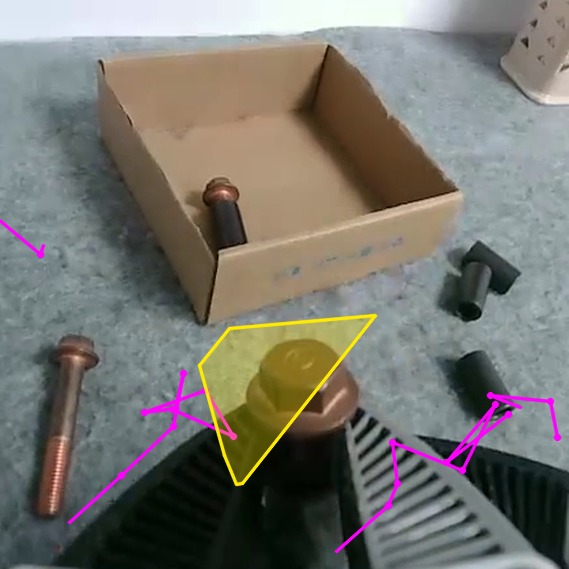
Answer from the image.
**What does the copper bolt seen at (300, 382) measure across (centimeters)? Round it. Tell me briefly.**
Around 2 centimetres, I'd say.

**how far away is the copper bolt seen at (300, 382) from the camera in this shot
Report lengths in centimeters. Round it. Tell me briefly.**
Maybe 11 centimetres.

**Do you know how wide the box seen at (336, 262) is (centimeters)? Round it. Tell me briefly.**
I'd say 16 centimetres.

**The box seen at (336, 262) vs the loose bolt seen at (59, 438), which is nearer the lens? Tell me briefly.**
Closer: the loose bolt

